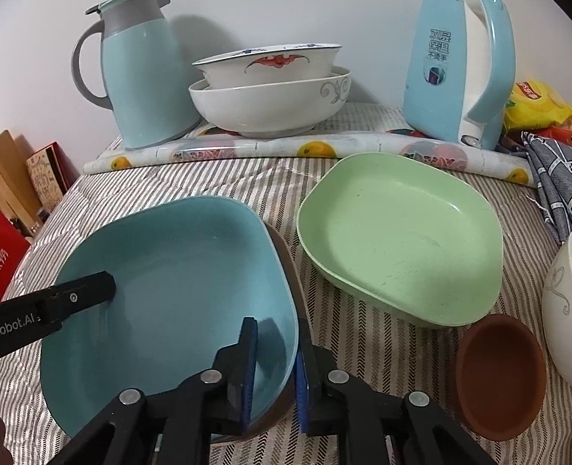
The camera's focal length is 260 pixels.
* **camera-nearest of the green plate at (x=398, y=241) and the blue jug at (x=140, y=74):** The green plate
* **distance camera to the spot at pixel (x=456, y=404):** 8.9 centimetres
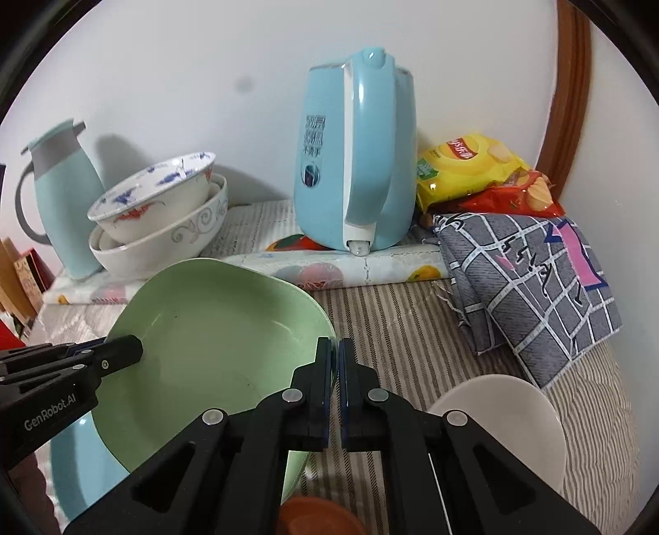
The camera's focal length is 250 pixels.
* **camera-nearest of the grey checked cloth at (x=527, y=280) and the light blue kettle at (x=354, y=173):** The light blue kettle
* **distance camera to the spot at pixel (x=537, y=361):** 14.1 centimetres
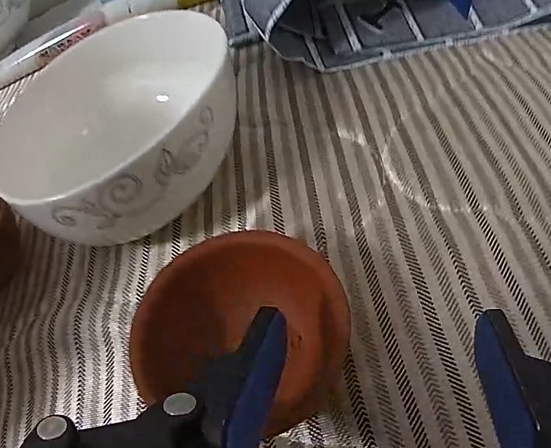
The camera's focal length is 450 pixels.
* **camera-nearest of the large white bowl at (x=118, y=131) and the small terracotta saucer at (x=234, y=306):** The small terracotta saucer
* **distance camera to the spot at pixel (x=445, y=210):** 17.0 centimetres
